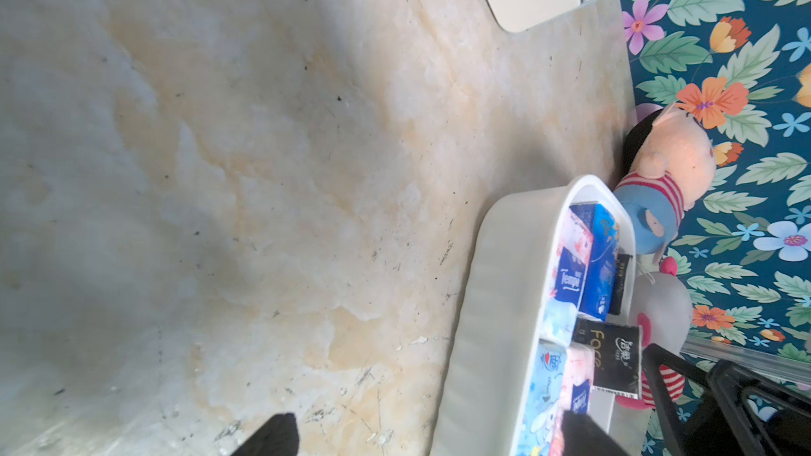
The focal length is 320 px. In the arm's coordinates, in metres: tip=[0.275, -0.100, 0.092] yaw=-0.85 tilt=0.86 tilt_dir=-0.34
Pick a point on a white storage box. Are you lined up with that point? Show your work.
White storage box: at (495, 343)
Going straight down, the gripper lands at: (317, 351)
Error right in the image: about 0.085 m
Error up in the image: about -0.008 m, after correcting for the viewing angle (in raw pixels, the point is above the landing spot)
Image right, in the arm's axes = (cos(yaw), sin(yaw)) = (cos(-0.85), sin(-0.85)) = (0.660, -0.751)
Image up, in the arm's axes = (-sin(yaw), cos(yaw)) = (0.751, 0.660)
Move = error right * image right + error up * image up = 0.085 * (0.660, -0.751) + (-0.008) * (0.751, 0.660) = (0.050, -0.069) m
Goal = tip + move = (0.275, -0.100) + (0.050, -0.069) = (0.325, -0.169) m
Length of the move = sqrt(0.050^2 + (-0.069)^2) = 0.085 m
Lined up (within 0.02 m)? 0.085 >= 0.02, so no
